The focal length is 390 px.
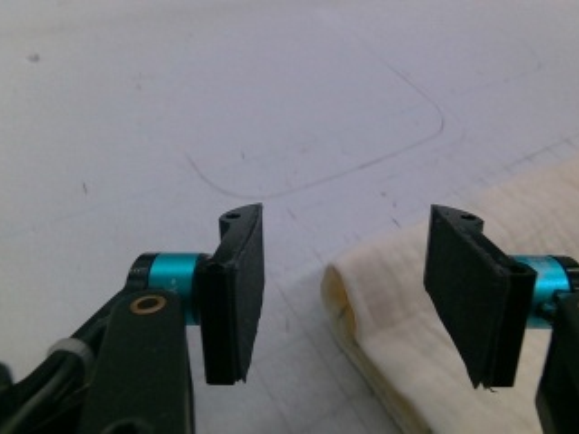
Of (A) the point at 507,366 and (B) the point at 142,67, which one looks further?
(B) the point at 142,67

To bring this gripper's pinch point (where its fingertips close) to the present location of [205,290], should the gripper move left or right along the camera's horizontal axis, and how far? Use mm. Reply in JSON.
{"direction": "left", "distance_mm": 30}

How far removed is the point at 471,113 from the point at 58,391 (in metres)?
0.238

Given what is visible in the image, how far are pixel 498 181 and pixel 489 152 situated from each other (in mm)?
22

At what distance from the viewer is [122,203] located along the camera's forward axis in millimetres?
156

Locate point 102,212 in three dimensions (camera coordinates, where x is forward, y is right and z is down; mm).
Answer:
(153, -71, -2)

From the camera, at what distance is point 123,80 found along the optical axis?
0.208 meters

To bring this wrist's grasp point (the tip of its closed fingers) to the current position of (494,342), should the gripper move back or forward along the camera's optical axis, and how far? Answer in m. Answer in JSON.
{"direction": "back", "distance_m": 0.043}

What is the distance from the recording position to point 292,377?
121 mm

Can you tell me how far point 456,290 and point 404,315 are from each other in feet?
0.128

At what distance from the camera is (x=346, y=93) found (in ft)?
0.740

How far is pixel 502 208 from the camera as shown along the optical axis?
17.2cm

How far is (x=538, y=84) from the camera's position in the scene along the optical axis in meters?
0.263

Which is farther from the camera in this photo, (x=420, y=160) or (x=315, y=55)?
(x=315, y=55)

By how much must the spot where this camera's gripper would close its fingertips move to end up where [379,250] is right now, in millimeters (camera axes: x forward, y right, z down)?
(9, 13, 3)

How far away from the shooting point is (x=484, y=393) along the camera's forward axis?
122mm

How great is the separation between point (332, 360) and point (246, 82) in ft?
0.520

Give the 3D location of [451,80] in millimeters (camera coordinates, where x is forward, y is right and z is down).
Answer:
(250, 106, -89)

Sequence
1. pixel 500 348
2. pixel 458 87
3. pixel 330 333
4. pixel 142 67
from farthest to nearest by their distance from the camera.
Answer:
pixel 458 87 > pixel 142 67 > pixel 330 333 > pixel 500 348

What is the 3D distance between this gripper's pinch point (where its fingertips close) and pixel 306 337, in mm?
37

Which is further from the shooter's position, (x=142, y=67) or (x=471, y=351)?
(x=142, y=67)

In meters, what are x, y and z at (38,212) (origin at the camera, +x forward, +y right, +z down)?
(0.150, -0.093, -0.002)

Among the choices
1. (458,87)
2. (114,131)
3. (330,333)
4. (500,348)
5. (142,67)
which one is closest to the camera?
(500,348)

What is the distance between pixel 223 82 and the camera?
21.8 cm

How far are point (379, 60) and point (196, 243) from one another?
0.181 metres

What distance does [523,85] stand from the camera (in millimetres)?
259

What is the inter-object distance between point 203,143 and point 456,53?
203mm
